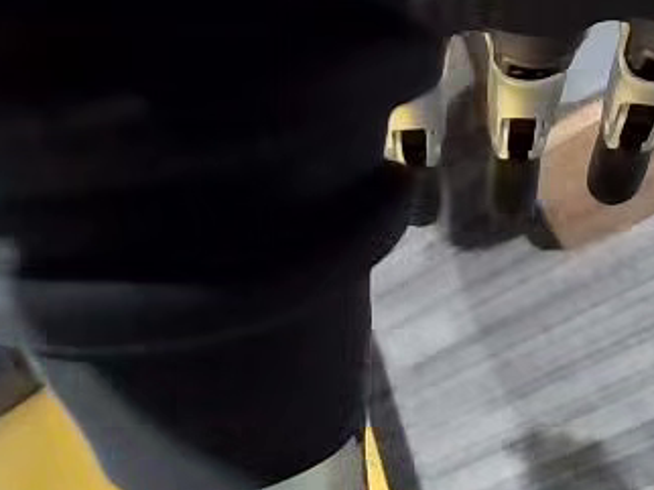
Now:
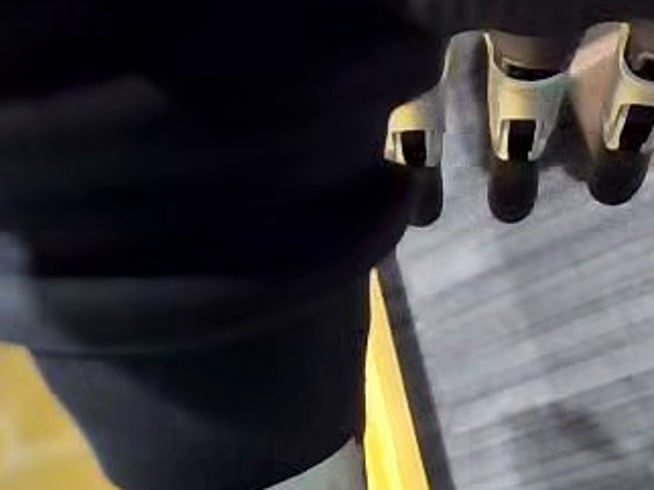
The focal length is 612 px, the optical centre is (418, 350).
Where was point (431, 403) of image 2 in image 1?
[414, 475]
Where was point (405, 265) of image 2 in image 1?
[381, 338]
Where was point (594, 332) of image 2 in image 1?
[568, 396]
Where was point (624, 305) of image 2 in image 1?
[596, 369]
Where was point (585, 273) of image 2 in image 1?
[556, 338]
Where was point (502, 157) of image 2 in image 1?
on the gripper
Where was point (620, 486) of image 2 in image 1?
out of view
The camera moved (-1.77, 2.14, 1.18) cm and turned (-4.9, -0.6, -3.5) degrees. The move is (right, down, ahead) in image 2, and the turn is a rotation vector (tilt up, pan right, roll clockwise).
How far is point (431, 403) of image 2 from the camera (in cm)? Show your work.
Match in image 1: (414, 475)
Lens distortion: small
Without the rotation = (414, 475) rotated by (4.9, 0.6, 3.5) degrees = (414, 421)
Parallax in y = 421 - 403 = 18 px
Pixels from centre = 421 - 350 = 71 px
Depth = (focal length · move down - pixels from centre · move ahead) / parallax = (612 · 2.14 - 71 · 1.18) / 18 = (1309.68 - 83.78) / 18 = 1225.9 / 18 = 68.1 cm
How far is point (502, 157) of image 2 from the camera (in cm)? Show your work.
Match in image 1: it moves with the camera, so can't triangulate
Depth by eye ≈ 17.9 cm
